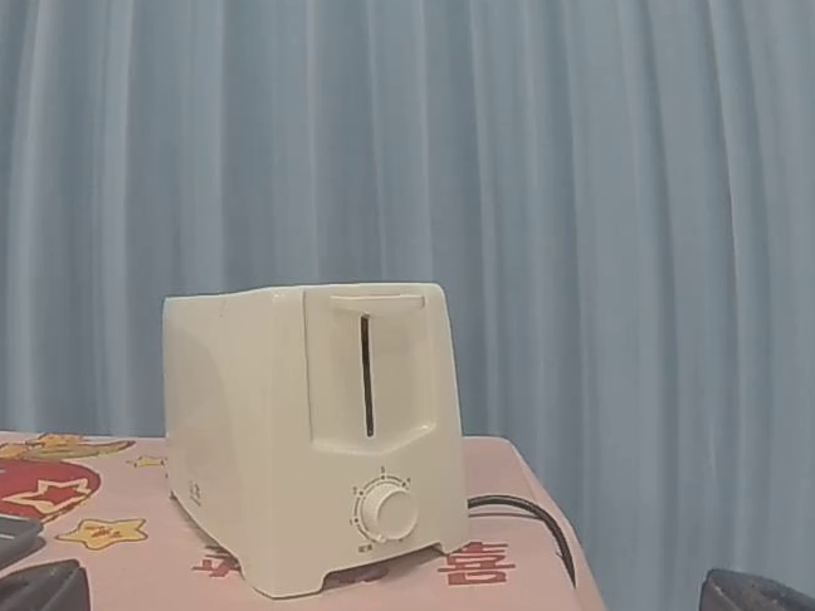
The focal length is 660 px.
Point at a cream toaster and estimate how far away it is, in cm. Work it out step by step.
Pixel: (313, 469)
Opposite edges: (298, 287), (328, 576)
Size in the image = sqrt((328 - 298)^2 + (576 - 287)^2) = 291 px
True size ≈ 15.1 cm
Depth = focal length * true size / size in the image = 660 * 15.1 / 291 = 34.2 cm
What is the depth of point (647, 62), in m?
1.195
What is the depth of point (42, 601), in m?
0.086
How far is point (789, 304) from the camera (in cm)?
113.8
